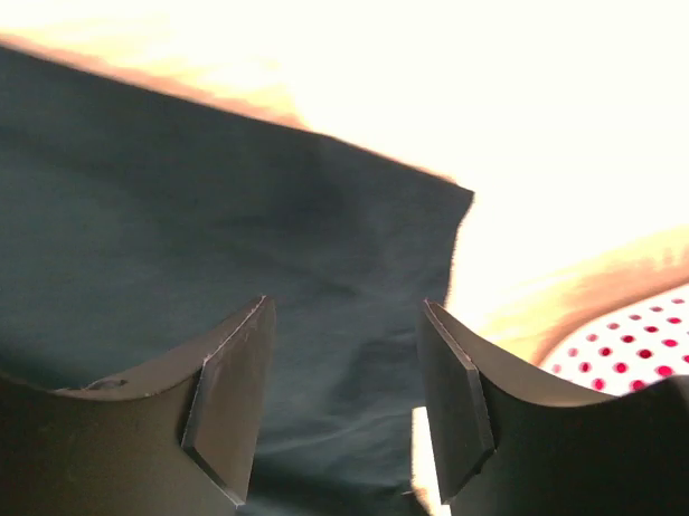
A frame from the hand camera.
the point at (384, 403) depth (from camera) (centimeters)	23
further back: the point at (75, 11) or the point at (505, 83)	point at (505, 83)
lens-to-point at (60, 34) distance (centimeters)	14
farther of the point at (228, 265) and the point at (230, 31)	point at (228, 265)
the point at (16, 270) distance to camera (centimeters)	17
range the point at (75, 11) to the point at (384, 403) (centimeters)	21
